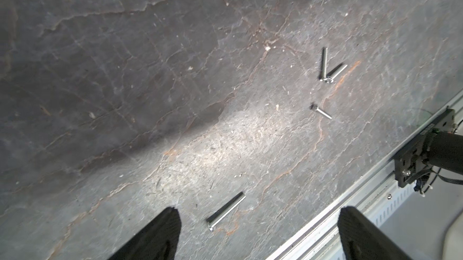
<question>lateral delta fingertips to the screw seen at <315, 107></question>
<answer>66 mm to the right</answer>
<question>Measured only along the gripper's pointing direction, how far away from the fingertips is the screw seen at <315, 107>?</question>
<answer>120 mm</answer>
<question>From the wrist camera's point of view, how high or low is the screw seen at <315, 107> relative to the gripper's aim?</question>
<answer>8 mm up</answer>
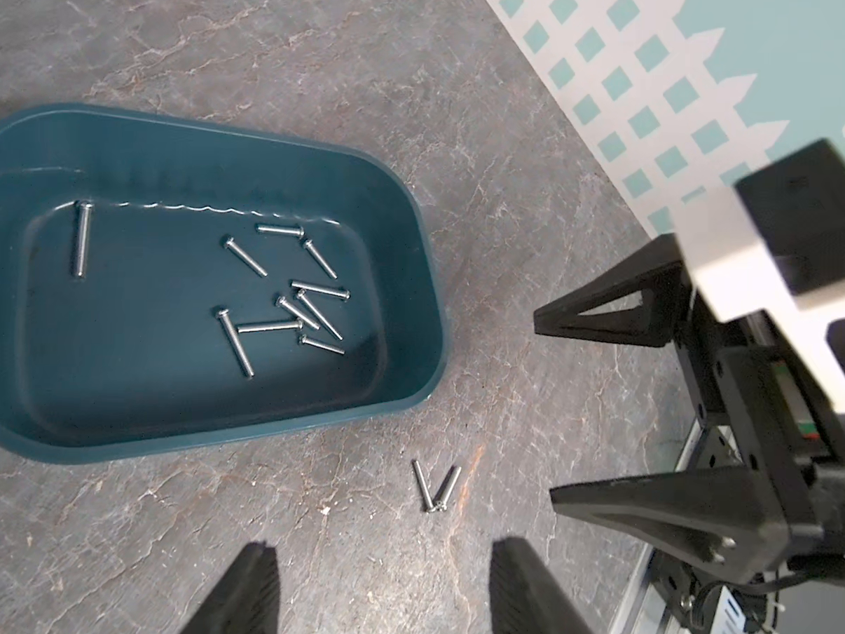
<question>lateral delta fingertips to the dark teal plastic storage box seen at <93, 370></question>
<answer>151 mm to the left</answer>
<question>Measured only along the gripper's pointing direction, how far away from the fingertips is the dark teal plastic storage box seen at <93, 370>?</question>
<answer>146 mm</answer>
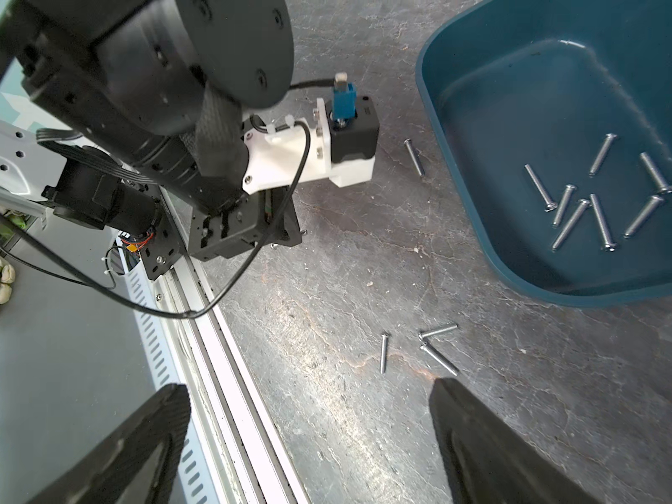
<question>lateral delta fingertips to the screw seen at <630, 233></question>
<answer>239 mm to the right</answer>
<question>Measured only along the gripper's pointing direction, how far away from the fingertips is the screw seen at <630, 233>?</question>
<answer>131 mm</answer>
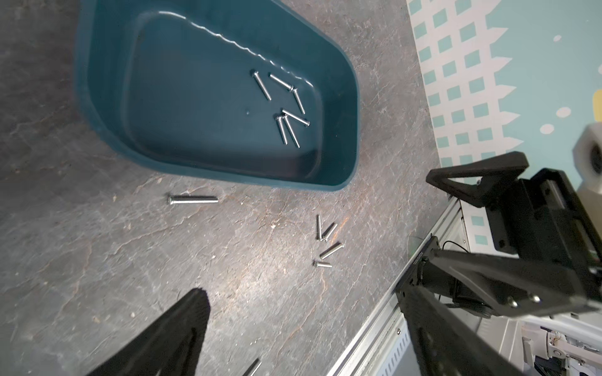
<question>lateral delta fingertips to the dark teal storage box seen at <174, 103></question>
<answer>119 mm to the left</answer>
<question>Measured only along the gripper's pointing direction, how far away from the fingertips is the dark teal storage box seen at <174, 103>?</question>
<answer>142 mm</answer>
